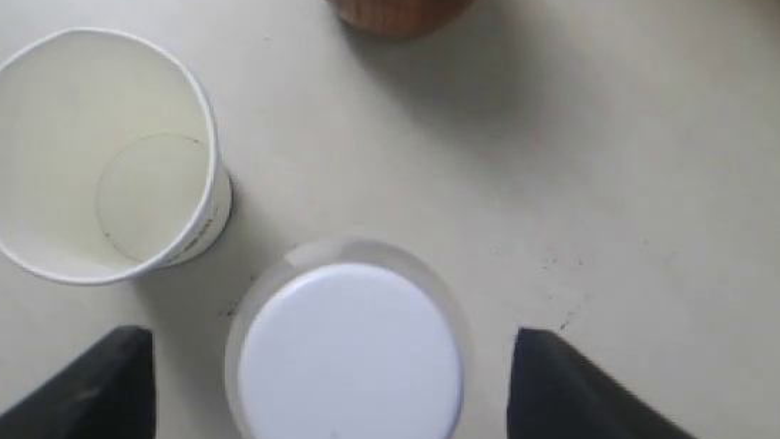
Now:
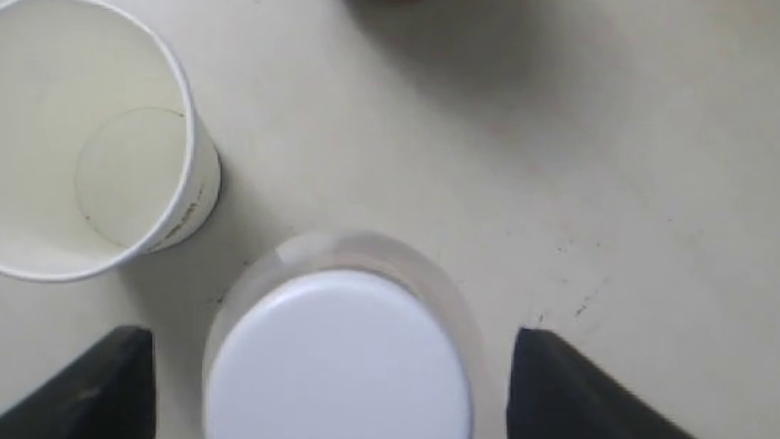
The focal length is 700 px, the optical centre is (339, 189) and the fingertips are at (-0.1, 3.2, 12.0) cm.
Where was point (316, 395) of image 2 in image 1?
[331, 363]
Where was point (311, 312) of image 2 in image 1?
[327, 293]
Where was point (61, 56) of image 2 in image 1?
[95, 84]
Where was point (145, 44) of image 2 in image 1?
[174, 76]
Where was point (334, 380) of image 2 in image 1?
[346, 351]
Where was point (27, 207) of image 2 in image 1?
[55, 220]
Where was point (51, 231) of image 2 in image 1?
[76, 244]
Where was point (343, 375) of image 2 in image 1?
[354, 347]
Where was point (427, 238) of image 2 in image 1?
[422, 257]
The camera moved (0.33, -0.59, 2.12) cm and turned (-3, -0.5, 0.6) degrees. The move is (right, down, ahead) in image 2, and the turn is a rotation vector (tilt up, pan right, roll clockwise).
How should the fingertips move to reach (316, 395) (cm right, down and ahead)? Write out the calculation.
Same point in image 1: (331, 363)
Lens distortion: small
Without the rotation = (331, 363) rotated by (3, 0.5, -0.6) degrees = (339, 325)
Shift in y = 325 − 395 = -70 px
Pixels from centre = 325 − 189 = 136 px
Depth = (focal length × move down − pixels from centre × move ahead) ÷ shift = (700 × (-0.59) − 136 × 2.12) ÷ (-70) = (-413 − 288.32) ÷ (-70) = -701.32 ÷ (-70) = 10.0 cm
Right of the camera = (x − centre x) × depth ÷ focal length = (316 − 339) × 10.0 ÷ 700 = -0.3 cm
Down from the camera = (y − centre y) × depth ÷ focal length = (395 − 189) × 10.0 ÷ 700 = 2.9 cm
Offset = (right, down, depth) − fingertips = (-0.3, 2.9, 10.0) − (-0.1, 3.2, 12.0) = (-0.2, -0.3, -2.0) cm
Between the fingers? yes
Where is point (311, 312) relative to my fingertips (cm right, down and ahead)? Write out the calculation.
Same point in image 1: (327, 293)
Lens distortion: small
Without the rotation = (327, 293) rotated by (3, 0.5, -0.6) degrees = (334, 256)
Shift in y = 256 − 312 = -56 px
Pixels from centre = 256 − 189 = 67 px
Depth = (focal length × move down − pixels from centre × move ahead) ÷ shift = (700 × (-0.59) − 67 × 2.12) ÷ (-56) = (-413 − 142.04) ÷ (-56) = -555.04 ÷ (-56) = 9.9 cm
Right of the camera = (x − centre x) × depth ÷ focal length = (311 − 339) × 9.9 ÷ 700 = -0.4 cm
Down from the camera = (y − centre y) × depth ÷ focal length = (312 − 189) × 9.9 ÷ 700 = 1.7 cm
Offset = (right, down, depth) − fingertips = (-0.4, 1.7, 9.9) − (-0.1, 3.2, 12.0) = (-0.3, -1.5, -2.1) cm
Between the fingers? no
